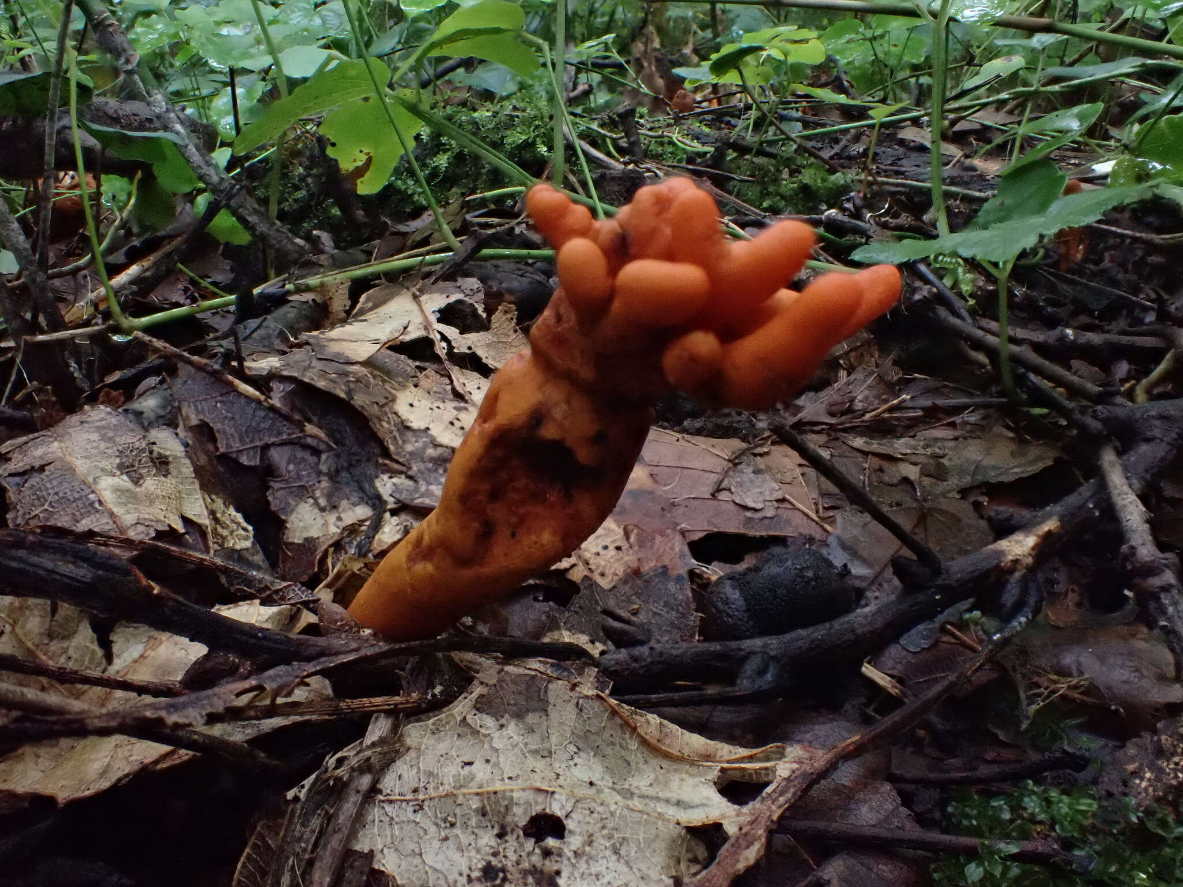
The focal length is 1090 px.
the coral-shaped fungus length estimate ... 0.061 m
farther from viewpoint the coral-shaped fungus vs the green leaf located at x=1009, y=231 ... the green leaf
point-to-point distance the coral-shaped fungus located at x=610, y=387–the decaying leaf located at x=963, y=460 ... 0.096 m
